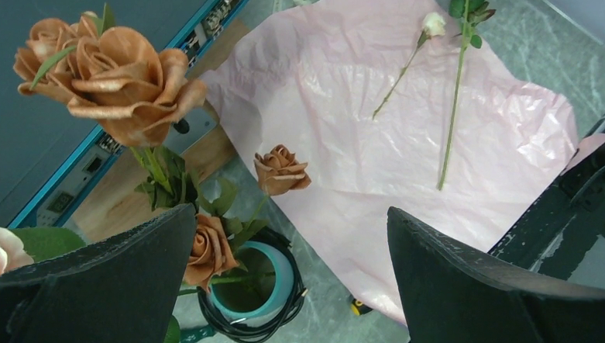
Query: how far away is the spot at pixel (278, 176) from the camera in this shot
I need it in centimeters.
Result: Its depth is about 26.2 cm.
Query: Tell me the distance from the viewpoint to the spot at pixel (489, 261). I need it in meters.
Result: About 0.086 m from the camera.
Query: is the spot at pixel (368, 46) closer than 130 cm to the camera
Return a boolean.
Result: true
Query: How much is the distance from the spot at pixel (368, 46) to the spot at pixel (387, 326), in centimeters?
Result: Approximately 50.4 cm.
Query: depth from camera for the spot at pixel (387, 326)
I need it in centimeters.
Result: Roughly 51.4 cm from the viewpoint.
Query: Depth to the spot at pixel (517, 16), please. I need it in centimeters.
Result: 70.4 cm.
